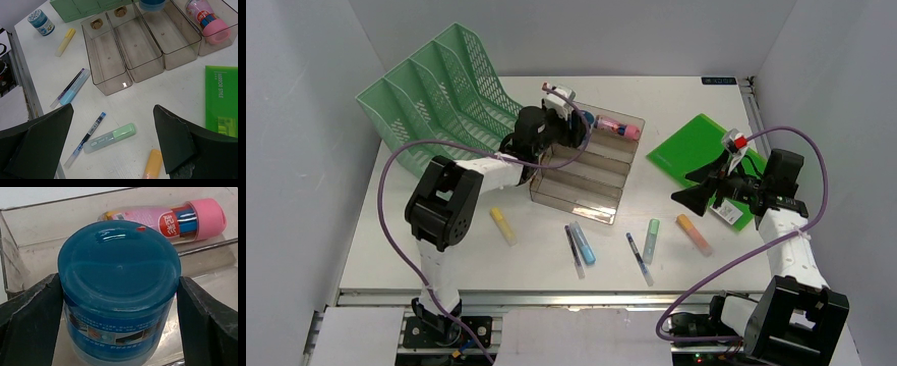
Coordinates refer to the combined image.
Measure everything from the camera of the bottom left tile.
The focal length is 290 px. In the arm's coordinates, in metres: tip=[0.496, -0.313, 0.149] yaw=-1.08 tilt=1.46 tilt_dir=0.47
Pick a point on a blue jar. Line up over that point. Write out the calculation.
Blue jar: at (119, 292)
Where the gripper would land: (120, 283)
Error right in the image ~ -0.001 m
Error up in the image ~ -0.013 m
Image right, in the arm's axes = (cos(yaw), sin(yaw)) = (cos(-1.08), sin(-1.08)) = (0.471, -0.882)
Image up, in the arm's axes = (-sin(yaw), cos(yaw)) = (0.882, 0.471)
Move = error right * image right + error up * image up = -0.001 * (0.471, -0.882) + (-0.013) * (0.882, 0.471) = (-0.012, -0.005) m
New position = tip + move = (0.496, -0.313) + (-0.012, -0.005) = (0.484, -0.318) m
Length of the move = sqrt((-0.012)**2 + (-0.005)**2) = 0.013 m
Lined up before moving (within 0.02 m)? 0.013 < 0.02, so yes
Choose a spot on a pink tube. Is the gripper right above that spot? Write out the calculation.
Pink tube: at (169, 222)
Where the gripper would land: (120, 283)
Error right in the image ~ 0.051 m
Error up in the image ~ 0.106 m
Image right, in the arm's axes = (cos(yaw), sin(yaw)) = (cos(-1.08), sin(-1.08)) = (0.471, -0.882)
Image up, in the arm's axes = (-sin(yaw), cos(yaw)) = (0.882, 0.471)
Move = error right * image right + error up * image up = 0.051 * (0.471, -0.882) + 0.106 * (0.882, 0.471) = (0.118, 0.005) m
New position = tip + move = (0.496, -0.313) + (0.118, 0.005) = (0.614, -0.308) m
Length of the move = sqrt(0.118**2 + 0.005**2) = 0.118 m
Lined up (within 0.02 m)? 0.118 >= 0.02, so no
